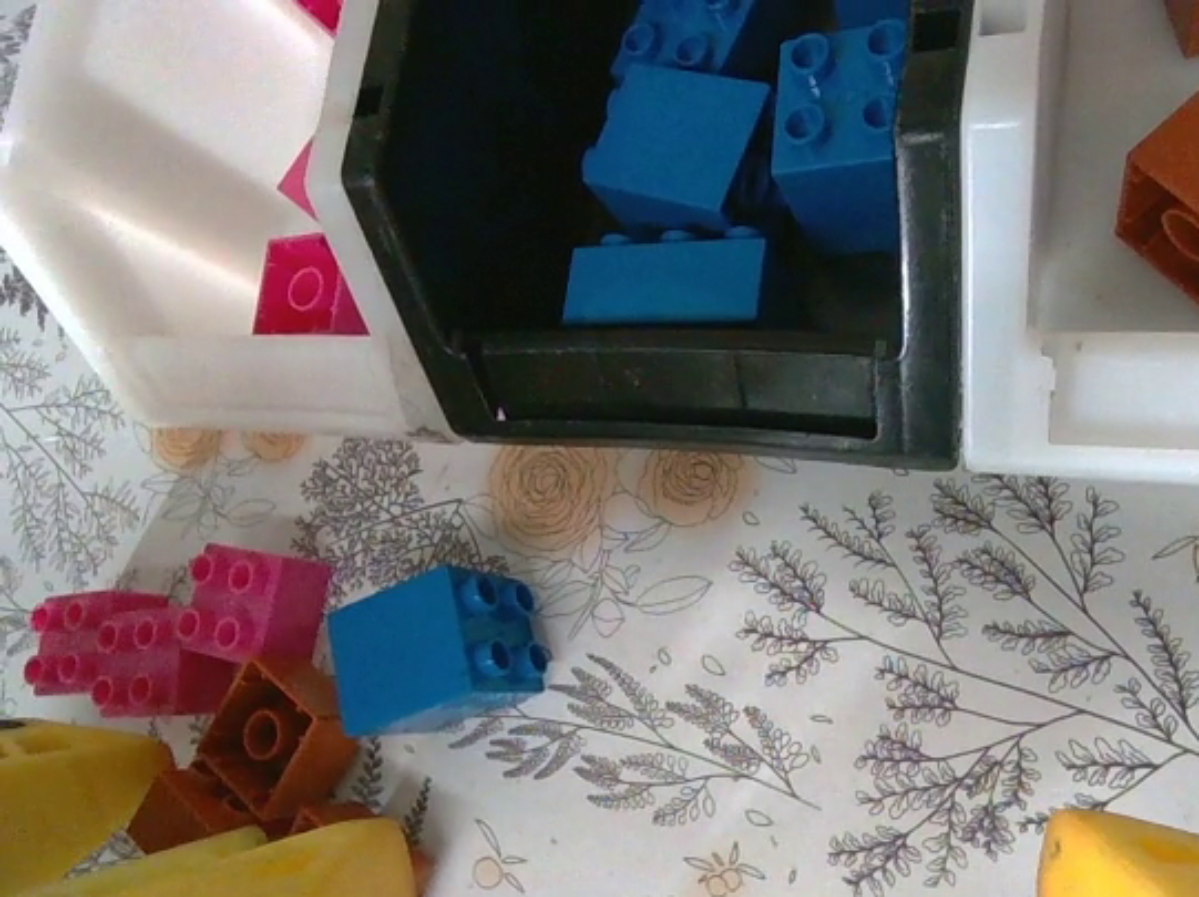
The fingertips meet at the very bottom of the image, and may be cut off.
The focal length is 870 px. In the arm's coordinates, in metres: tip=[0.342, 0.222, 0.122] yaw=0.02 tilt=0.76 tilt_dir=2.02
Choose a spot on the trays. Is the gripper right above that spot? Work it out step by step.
Trays: pixel (665, 399)
Where the gripper would land: (902, 796)
Gap right in the image ≈ -0.037 m
Gap up in the image ≈ 0.085 m
Image right, in the arm's axes = (cos(yaw), sin(yaw)) = (cos(0.02), sin(0.02)) = (1.000, 0.020)
Image up, in the arm's axes = (-sin(yaw), cos(yaw)) = (-0.020, 1.000)
Move = gap right * image right + gap up * image up = -0.037 * (1.000, 0.020) + 0.085 * (-0.020, 1.000) = (-0.039, 0.084) m
Target = tip + move = (0.342, 0.222) + (-0.039, 0.084) = (0.303, 0.306) m
Length of the move = sqrt((-0.039)^2 + 0.084^2) = 0.093 m
Lined up (within 0.02 m)? 0.093 >= 0.02, so no
